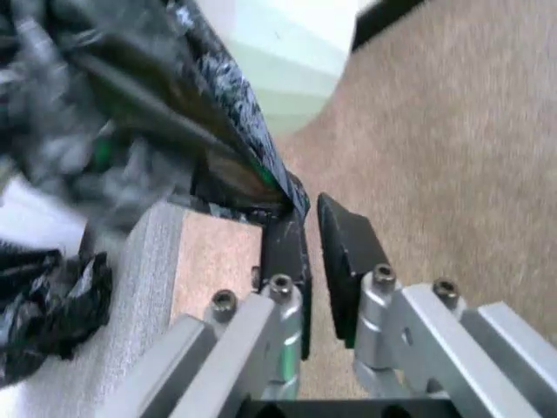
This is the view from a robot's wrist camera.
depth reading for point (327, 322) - 45.7 centimeters
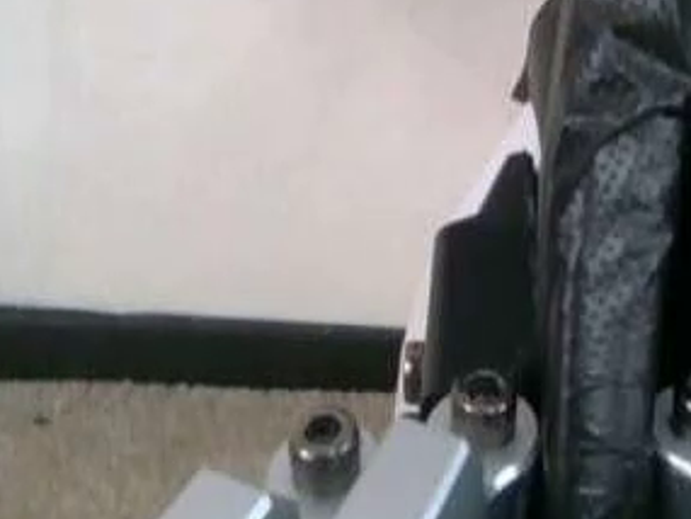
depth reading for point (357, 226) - 62.2 centimeters
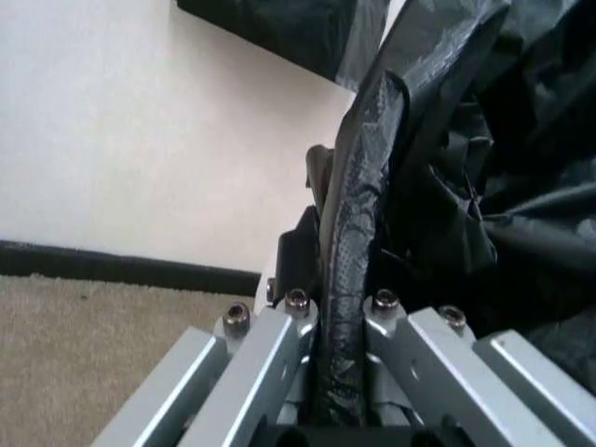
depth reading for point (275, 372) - 7.1 centimeters
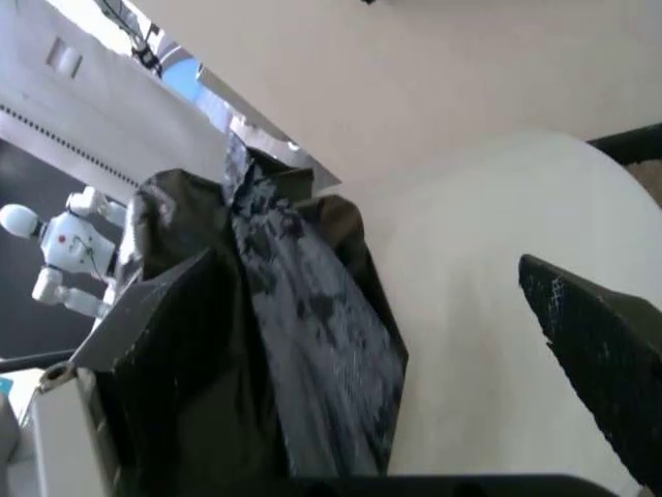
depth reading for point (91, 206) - 227.3 centimeters
